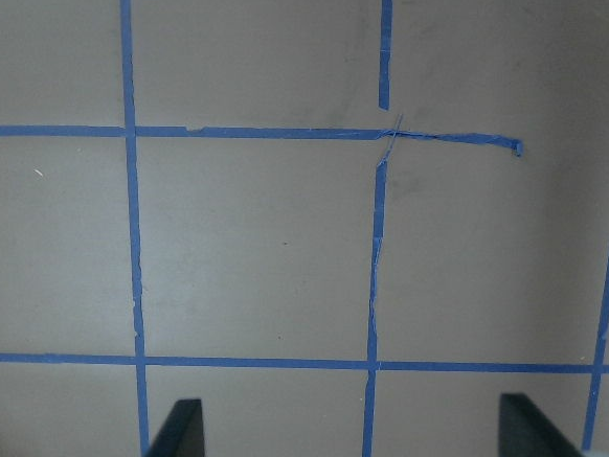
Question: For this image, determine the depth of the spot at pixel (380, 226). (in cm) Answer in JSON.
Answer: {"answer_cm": 48.1}

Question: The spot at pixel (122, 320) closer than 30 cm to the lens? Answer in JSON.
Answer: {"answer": false}

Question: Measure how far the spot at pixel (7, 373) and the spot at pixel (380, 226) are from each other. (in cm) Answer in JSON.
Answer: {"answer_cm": 42.4}

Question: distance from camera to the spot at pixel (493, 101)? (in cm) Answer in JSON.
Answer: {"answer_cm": 45.7}

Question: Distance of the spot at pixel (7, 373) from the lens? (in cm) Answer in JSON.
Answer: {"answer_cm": 51.9}

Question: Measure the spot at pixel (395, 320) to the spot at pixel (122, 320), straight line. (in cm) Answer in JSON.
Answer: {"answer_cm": 28.1}

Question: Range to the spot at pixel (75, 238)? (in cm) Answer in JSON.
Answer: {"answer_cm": 49.1}

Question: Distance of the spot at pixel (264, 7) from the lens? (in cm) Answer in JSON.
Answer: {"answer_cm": 44.7}

